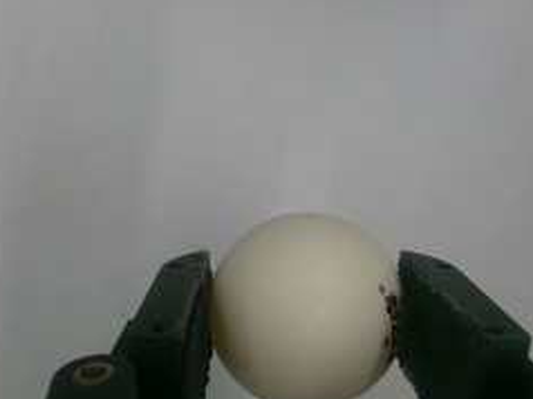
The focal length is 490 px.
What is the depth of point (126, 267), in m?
0.202
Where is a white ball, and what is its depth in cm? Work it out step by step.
Position in the image: (305, 285)
Edge pixels: (211, 311), (397, 311)
Apparent size = 397 - 211 = 186 px
Real size ≈ 3.2 cm
Depth = focal length · real size / apparent size = 490 · 3.2 / 186 = 8.4 cm
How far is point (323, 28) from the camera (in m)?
0.211
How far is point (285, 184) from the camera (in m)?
0.203
